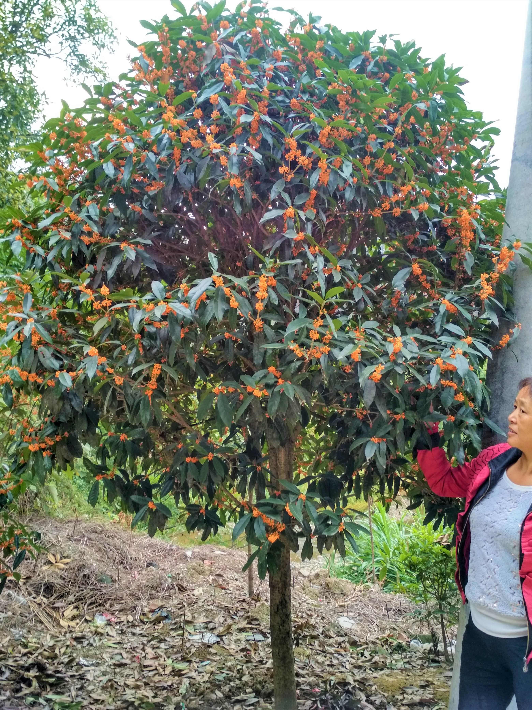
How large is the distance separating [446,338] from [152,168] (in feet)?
3.04

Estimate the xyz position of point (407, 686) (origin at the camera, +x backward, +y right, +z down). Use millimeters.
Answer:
(-2580, 652, 1525)

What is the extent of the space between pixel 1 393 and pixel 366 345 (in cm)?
133

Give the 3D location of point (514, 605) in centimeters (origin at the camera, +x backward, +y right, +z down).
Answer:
(-135, 60, 60)

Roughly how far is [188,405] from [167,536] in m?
2.91

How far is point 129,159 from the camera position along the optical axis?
1.55 m

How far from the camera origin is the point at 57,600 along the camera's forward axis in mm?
3273

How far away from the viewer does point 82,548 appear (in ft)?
12.0

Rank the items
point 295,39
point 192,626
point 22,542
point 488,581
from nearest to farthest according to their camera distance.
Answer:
point 488,581, point 295,39, point 22,542, point 192,626

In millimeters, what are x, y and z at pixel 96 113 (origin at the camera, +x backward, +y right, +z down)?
(-1763, -534, -758)

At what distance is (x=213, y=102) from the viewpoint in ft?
4.99

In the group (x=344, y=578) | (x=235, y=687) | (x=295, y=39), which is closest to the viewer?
(x=295, y=39)

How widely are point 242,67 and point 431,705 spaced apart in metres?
2.59

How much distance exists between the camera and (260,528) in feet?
5.21

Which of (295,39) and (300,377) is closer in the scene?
(300,377)

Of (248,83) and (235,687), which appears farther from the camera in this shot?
(235,687)

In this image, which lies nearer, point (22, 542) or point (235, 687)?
point (22, 542)

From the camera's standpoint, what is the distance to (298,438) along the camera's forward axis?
2312 millimetres

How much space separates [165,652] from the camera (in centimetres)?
288

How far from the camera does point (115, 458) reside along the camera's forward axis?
178cm

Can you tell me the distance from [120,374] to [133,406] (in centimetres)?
10

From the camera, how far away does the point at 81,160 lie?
1.82 m

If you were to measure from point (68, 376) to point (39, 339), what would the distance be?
170 millimetres
